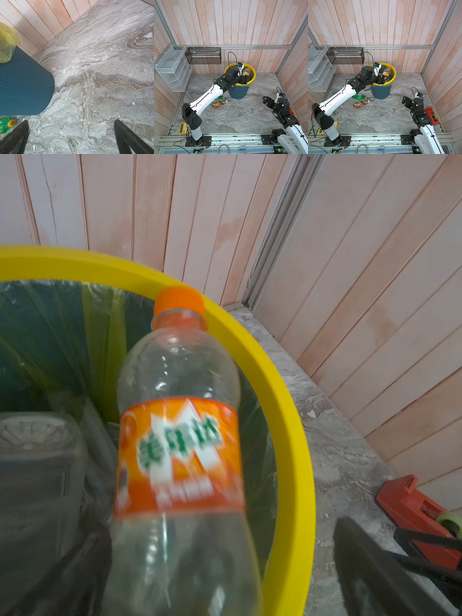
By how much should the gripper move forward to bring its tips level with the bin located at x=7, y=264?
A. 5.5 inches
B. 1.4 inches
C. 2.8 inches
D. 0.7 inches
Answer:
A. 5.5 inches
Relative to my fingertips, how far to the side is the bin located at x=7, y=264?
A. left 5.6 inches
B. right 5.6 inches
Answer:
A. left 5.6 inches
Find the gripper-frame vertical offset from the pointing axis to the bin located at x=7, y=264.
A. up 2.7 inches
B. down 2.7 inches
Answer:
A. up 2.7 inches
